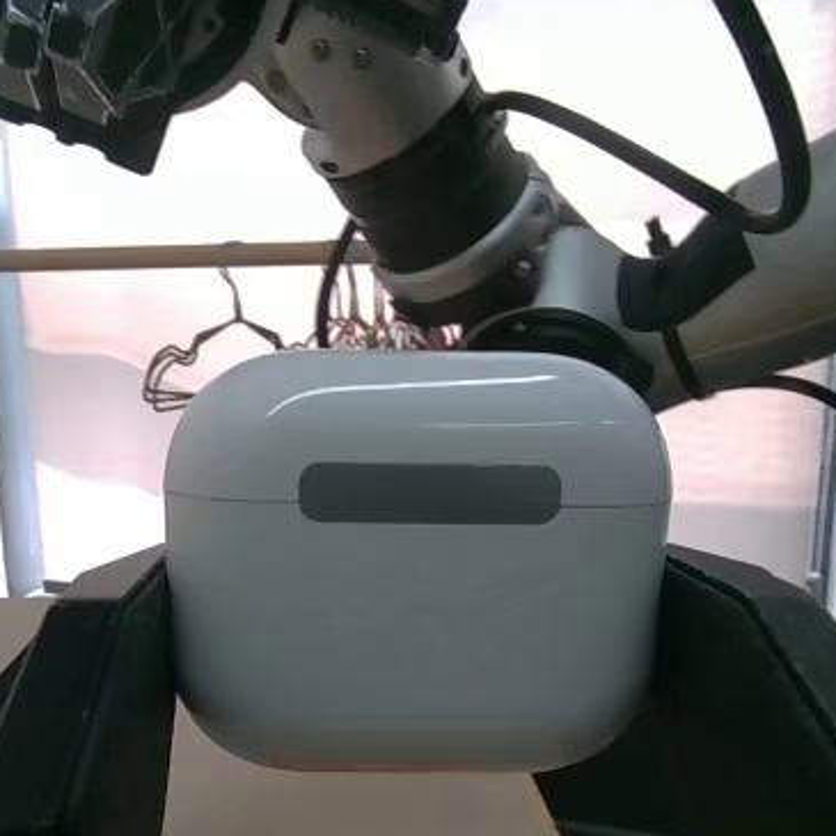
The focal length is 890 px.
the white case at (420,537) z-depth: 8.7 cm
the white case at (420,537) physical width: 5.0 cm
